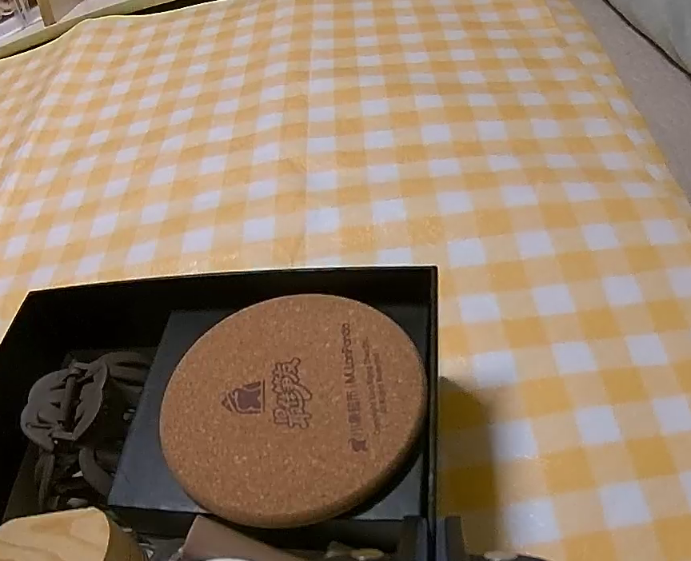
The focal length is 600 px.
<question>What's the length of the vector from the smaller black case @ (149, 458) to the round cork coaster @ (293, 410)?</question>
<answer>~5.9 cm</answer>
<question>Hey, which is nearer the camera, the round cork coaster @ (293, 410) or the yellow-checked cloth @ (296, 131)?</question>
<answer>The round cork coaster</answer>
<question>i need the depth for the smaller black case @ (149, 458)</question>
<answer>~20.3 cm</answer>
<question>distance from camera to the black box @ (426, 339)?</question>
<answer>~21.2 cm</answer>
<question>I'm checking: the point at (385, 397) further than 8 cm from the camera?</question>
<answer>Yes</answer>
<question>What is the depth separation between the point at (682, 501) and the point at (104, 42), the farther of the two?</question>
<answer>~38.8 cm</answer>
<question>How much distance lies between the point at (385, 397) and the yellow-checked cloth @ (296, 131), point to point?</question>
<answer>~27.6 cm</answer>
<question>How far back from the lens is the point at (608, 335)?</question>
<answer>~27.0 cm</answer>
